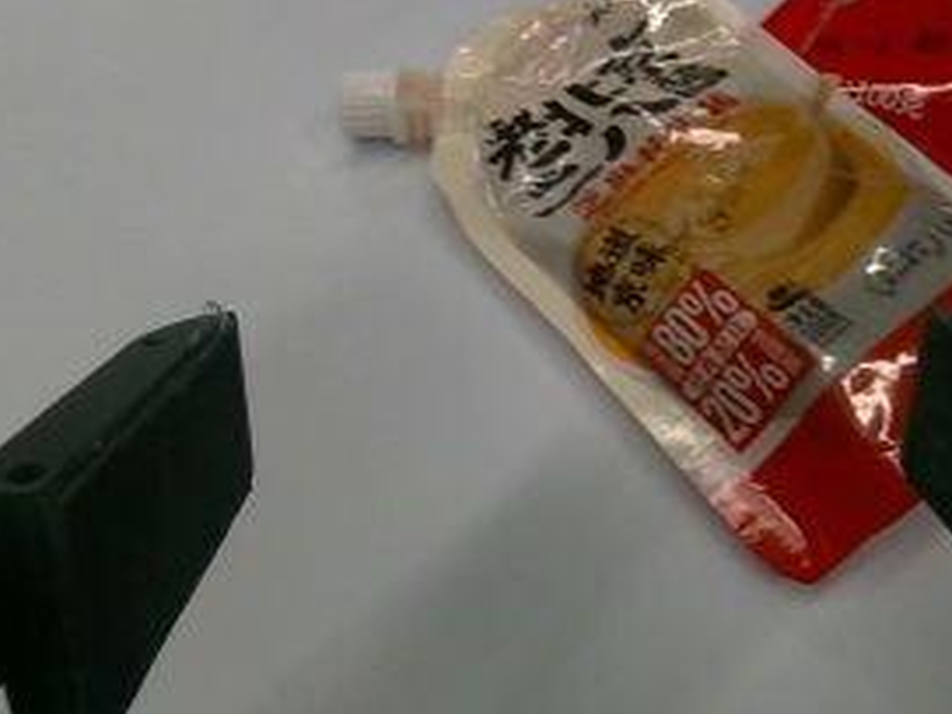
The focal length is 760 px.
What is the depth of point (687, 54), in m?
0.197
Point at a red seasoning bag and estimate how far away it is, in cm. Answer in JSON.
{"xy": [729, 236], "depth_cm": 15.4}
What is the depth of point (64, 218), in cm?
20.7
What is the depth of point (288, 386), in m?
0.170
